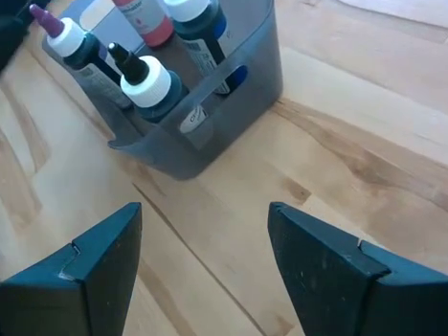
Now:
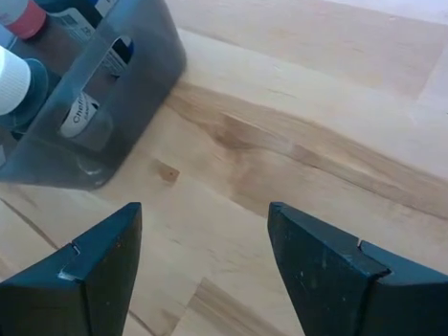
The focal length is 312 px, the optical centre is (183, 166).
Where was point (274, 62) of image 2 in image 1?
[426, 111]
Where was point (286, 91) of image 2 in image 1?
[436, 140]
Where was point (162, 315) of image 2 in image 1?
[275, 318]
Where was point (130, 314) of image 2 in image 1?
[243, 310]
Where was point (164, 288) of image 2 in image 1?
[280, 294]
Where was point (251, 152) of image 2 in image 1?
[389, 189]
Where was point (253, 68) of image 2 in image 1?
[401, 112]
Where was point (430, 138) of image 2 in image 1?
out of view
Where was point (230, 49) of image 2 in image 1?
[379, 91]
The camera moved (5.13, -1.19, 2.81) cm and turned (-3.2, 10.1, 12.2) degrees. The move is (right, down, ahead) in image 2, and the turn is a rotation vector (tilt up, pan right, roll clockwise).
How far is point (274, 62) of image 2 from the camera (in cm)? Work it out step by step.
Same point in image 1: (426, 111)
Lens distortion: small
With the camera's turn undone = (426, 111) rotated by (3.2, -10.1, -12.2) degrees = (334, 59)
Disparity in x = 334 - 274 = 60 px
Pixels from centre = 334 - 183 = 151 px
Depth = (focal length * move right - pixels from centre * move ahead) / disparity = (312 * 5.13 - 151 * 2.81) / 60 = (1600.56 - 424.31) / 60 = 1176.25 / 60 = 19.6 cm
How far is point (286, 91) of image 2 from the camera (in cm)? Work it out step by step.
Same point in image 1: (436, 140)
Lens distortion: small
With the camera's turn undone = (436, 140) rotated by (3.2, -10.1, -12.2) degrees = (346, 84)
Disparity in x = 346 - 286 = 60 px
Pixels from centre = 346 - 183 = 163 px
Depth = (focal length * move right - pixels from centre * move ahead) / disparity = (312 * 5.13 - 163 * 2.81) / 60 = (1600.56 - 458.03) / 60 = 1142.53 / 60 = 19.0 cm
